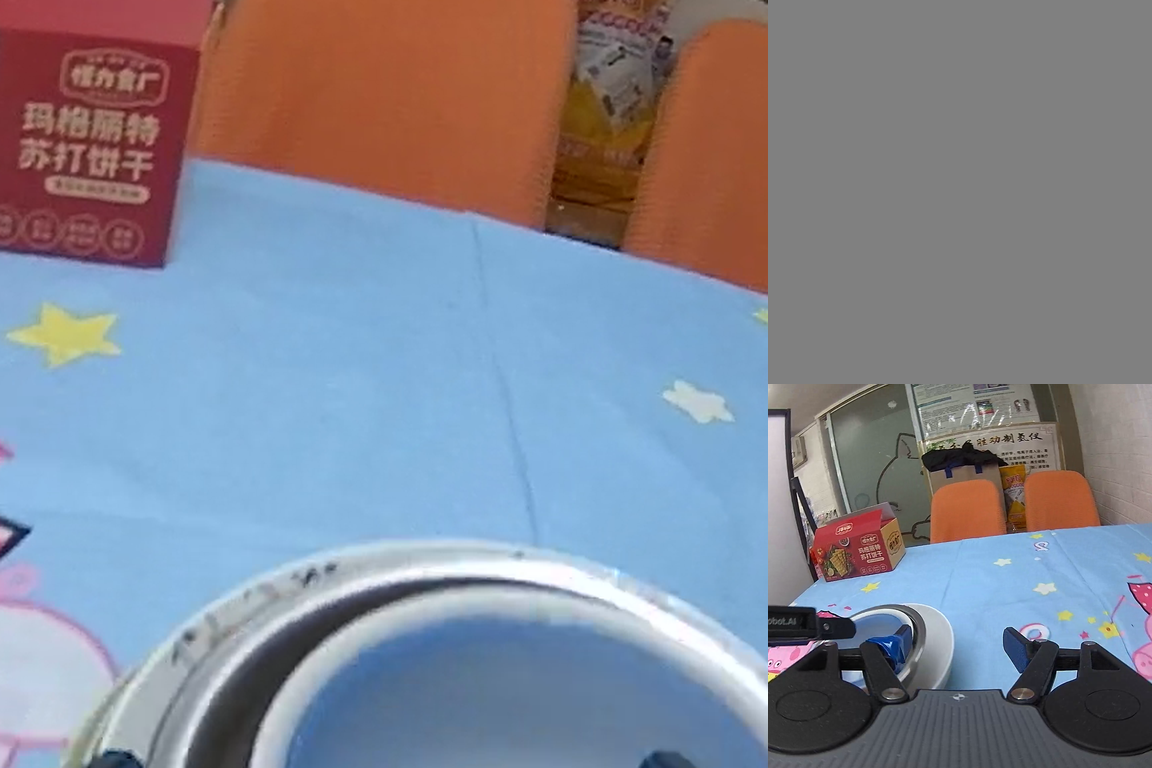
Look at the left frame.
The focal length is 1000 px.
**Question:** Depth-wise, pixel (137, 454) or the metal bowl at (190, 706): which comes first?
**Answer:** The metal bowl at (190, 706) is closer.

**Question:** Is pixel (425, 523) less than 10 inches out from the lens?
**Answer:** no

**Question:** distance from camera to pixel (251, 448)?
**Answer:** Pixel (251, 448) sits about 14.0 inches away.

**Question:** What's the camera depth reading for pixel (355, 723)?
**Answer:** 7.2 inches.

